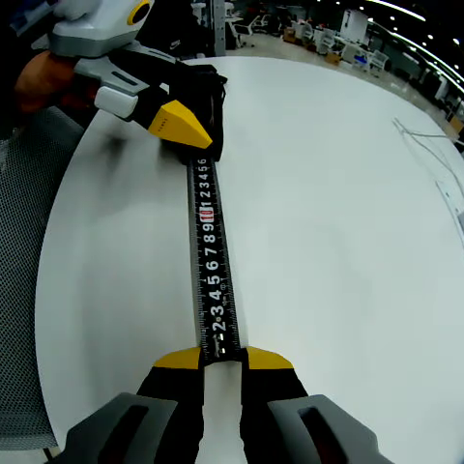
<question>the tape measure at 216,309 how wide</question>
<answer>About 2.3 cm.</answer>
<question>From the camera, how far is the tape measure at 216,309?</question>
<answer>About 11.5 cm.</answer>
